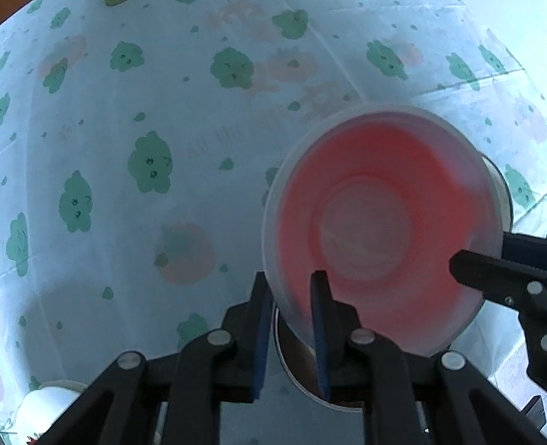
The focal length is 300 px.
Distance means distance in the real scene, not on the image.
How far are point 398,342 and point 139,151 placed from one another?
0.267 meters

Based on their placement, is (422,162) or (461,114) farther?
(461,114)

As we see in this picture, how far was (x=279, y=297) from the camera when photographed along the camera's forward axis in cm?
11.1

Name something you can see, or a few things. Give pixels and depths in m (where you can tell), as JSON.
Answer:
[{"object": "translucent pink bowl", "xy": [383, 227], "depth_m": 0.162}, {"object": "white dish", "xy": [50, 399]}]

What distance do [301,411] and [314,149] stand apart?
209 millimetres

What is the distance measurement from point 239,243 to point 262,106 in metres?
0.136

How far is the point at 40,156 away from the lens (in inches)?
10.28

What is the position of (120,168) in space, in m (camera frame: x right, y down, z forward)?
(-0.150, -0.050, 0.258)

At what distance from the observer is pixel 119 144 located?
0.264 m

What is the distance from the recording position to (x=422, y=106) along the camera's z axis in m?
0.282

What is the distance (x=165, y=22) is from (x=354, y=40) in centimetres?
24.9

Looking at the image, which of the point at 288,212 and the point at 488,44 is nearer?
the point at 288,212

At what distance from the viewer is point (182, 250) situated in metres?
0.241

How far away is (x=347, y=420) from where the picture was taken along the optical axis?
206 millimetres

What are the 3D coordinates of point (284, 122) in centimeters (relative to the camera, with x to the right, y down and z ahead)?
(0.9, -9.5, 27.1)

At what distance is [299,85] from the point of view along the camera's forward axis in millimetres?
282

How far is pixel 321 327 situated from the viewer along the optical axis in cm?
8.7

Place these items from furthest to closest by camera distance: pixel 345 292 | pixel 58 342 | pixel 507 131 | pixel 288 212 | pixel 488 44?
pixel 488 44 → pixel 507 131 → pixel 58 342 → pixel 345 292 → pixel 288 212
